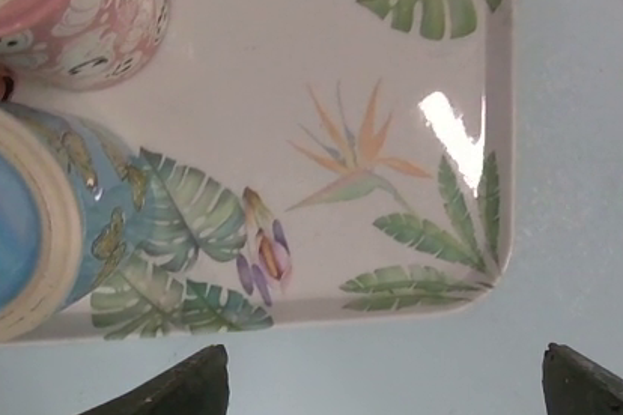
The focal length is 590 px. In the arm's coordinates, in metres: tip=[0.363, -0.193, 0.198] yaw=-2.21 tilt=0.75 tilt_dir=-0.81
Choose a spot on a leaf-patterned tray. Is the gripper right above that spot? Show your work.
Leaf-patterned tray: at (318, 119)
Spot straight below the gripper: (337, 274)
Error right in the image ≈ -0.008 m
Error up in the image ≈ 0.083 m
Image right, in the arm's axes = (cos(yaw), sin(yaw)) = (cos(-2.21), sin(-2.21)) = (-0.597, -0.803)
Image up, in the arm's axes = (-sin(yaw), cos(yaw)) = (0.803, -0.597)
Move = error right × image right + error up × image up = -0.008 × (-0.597, -0.803) + 0.083 × (0.803, -0.597) = (0.071, -0.043) m
Goal = tip + move = (0.363, -0.193) + (0.071, -0.043) = (0.434, -0.236) m
Distance to move = √(0.071² + (-0.043)²) = 0.083 m
Lined up (within 0.02 m)? 0.083 ≥ 0.02, so no
